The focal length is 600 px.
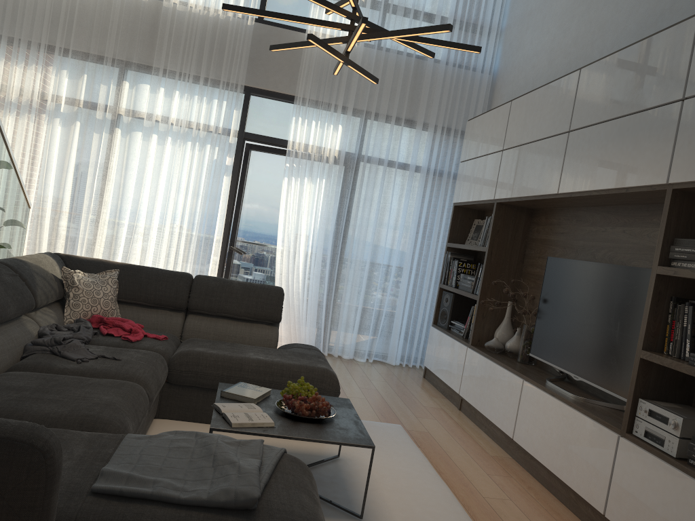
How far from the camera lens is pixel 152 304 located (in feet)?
13.3

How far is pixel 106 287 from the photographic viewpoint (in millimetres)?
3873

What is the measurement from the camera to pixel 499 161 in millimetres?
4751

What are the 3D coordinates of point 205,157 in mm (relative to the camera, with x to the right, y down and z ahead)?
(-1365, -994, 5778)

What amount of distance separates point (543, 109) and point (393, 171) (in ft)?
6.66

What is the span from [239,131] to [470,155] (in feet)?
7.35

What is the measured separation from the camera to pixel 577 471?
3.08 m

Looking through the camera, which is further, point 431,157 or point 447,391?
point 431,157

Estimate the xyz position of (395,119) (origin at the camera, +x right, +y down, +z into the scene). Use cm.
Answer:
(47, -138, 591)

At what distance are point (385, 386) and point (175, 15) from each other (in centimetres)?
386

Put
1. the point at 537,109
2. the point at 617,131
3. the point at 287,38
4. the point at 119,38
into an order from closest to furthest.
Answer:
the point at 617,131, the point at 537,109, the point at 119,38, the point at 287,38

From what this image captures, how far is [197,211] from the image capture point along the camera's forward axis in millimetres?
5807

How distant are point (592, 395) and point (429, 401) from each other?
1596 mm

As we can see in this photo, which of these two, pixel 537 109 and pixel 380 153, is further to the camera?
pixel 380 153

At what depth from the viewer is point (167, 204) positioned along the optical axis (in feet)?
18.8

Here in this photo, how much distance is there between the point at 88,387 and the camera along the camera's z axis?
249 cm

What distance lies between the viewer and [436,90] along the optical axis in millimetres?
5926

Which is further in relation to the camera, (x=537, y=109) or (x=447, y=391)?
(x=447, y=391)

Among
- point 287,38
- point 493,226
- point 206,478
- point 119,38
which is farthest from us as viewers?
point 287,38

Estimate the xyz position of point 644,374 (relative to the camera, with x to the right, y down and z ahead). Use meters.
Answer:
(1.37, 0.53, 2.78)

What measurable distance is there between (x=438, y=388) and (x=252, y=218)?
2.53 metres

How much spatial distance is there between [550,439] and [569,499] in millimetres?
335

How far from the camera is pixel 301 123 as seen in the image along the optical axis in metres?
5.84
